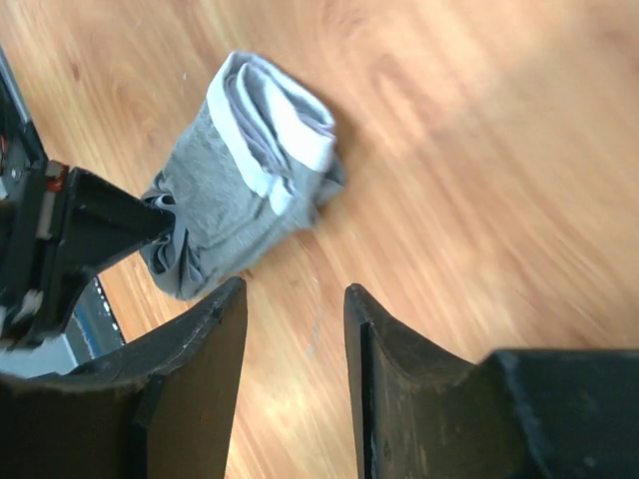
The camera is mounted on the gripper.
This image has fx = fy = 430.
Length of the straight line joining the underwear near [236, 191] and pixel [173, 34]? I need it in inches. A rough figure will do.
5 inches
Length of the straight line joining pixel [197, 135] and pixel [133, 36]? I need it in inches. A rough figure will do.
4 inches
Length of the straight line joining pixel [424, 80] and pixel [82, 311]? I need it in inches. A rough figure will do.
17 inches
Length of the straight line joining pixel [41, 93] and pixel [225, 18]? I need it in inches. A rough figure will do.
11 inches
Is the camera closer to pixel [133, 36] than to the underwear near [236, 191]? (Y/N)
N
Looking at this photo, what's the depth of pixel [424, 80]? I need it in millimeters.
202 millimeters
